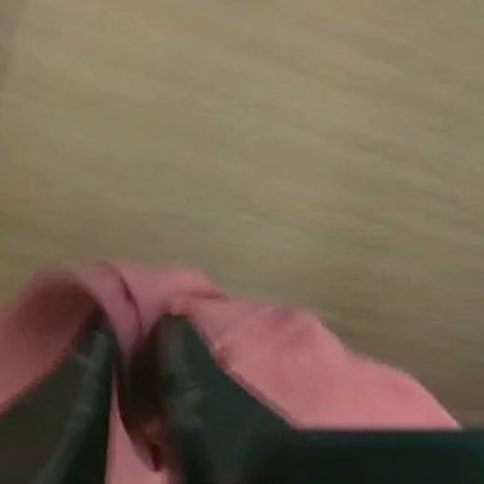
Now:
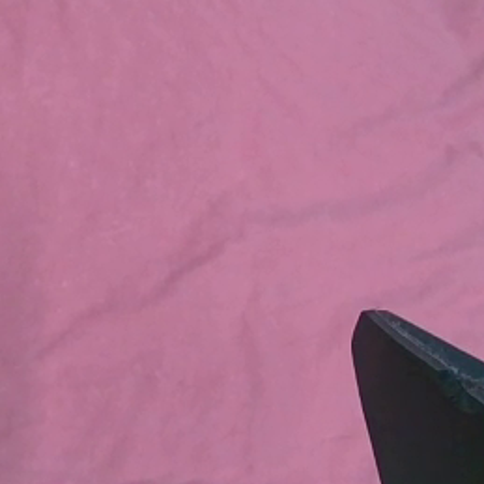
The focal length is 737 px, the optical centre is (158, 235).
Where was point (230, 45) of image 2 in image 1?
hidden
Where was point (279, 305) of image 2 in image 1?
out of view
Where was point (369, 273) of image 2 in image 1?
out of view
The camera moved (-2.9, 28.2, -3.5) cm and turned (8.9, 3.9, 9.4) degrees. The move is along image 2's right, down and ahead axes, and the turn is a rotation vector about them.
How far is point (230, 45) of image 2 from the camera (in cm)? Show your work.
Match in image 1: hidden, so can't triangulate
Depth by eye ≈ 45.4 cm
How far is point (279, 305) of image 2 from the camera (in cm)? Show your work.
Match in image 1: out of view, so can't triangulate
Depth by eye ≈ 42.0 cm
